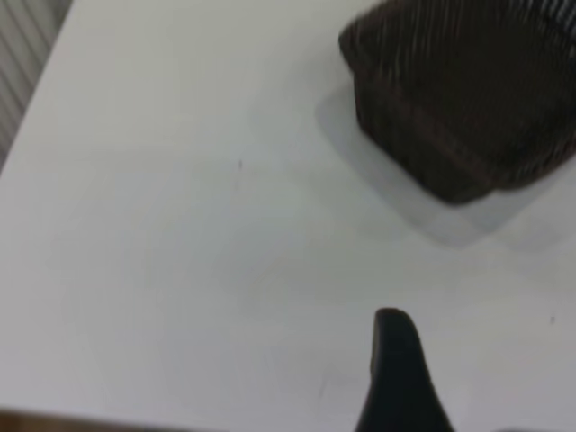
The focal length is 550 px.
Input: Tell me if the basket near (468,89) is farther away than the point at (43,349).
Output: Yes.
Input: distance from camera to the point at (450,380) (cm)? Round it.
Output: About 43 cm.
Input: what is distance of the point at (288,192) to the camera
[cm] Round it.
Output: Close to 50 cm.
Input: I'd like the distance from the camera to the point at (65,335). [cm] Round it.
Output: Roughly 44 cm from the viewpoint.
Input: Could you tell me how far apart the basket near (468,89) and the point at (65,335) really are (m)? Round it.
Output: I get 0.44 m.
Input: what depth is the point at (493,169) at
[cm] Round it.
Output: 41 cm, roughly.
